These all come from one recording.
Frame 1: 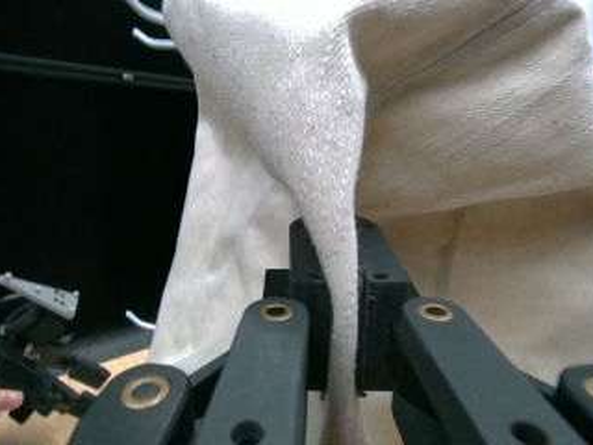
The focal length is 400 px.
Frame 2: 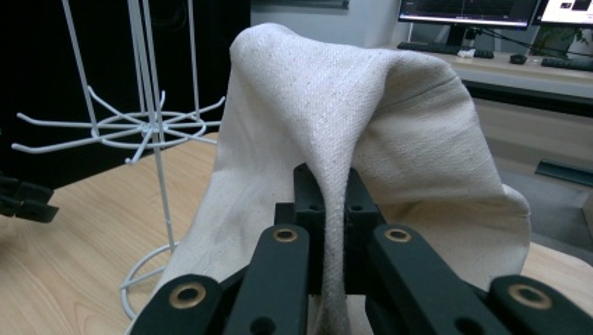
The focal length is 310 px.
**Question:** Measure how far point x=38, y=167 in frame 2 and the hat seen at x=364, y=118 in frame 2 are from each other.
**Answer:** 55.9 inches

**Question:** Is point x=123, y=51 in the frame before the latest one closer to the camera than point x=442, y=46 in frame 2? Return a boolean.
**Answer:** true

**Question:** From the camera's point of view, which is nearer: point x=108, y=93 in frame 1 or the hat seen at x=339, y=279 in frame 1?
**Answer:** the hat seen at x=339, y=279 in frame 1

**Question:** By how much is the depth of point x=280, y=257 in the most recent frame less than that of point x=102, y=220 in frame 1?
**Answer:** 45.3 inches

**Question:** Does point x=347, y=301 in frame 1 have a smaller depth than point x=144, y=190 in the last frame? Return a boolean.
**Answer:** true

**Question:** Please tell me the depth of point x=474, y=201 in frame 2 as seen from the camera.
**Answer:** 5.2 inches

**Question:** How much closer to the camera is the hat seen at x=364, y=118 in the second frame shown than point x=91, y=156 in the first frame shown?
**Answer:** 41.4 inches

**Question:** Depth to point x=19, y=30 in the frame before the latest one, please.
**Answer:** 37.8 inches

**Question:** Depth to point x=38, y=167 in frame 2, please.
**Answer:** 44.1 inches

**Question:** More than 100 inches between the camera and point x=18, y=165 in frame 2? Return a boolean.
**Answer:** false

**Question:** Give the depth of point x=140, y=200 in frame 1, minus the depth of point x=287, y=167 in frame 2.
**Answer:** 44.7 inches

